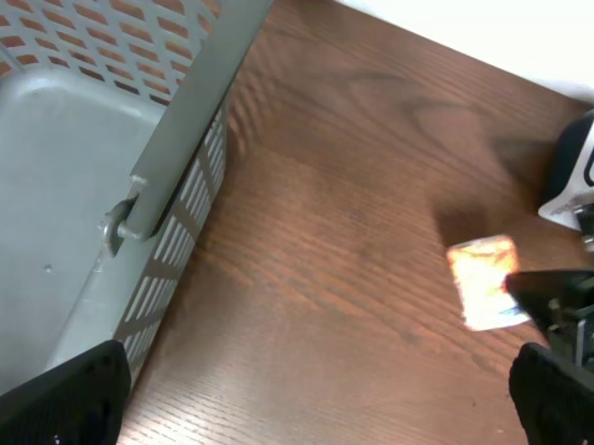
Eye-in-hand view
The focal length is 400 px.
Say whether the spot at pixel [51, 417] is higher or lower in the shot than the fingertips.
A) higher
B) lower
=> B) lower
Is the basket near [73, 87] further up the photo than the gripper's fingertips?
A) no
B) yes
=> B) yes
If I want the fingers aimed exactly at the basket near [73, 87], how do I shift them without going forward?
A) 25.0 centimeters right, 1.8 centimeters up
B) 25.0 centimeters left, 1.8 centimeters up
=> B) 25.0 centimeters left, 1.8 centimeters up
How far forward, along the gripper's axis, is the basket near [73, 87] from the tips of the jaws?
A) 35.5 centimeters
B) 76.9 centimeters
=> A) 35.5 centimeters
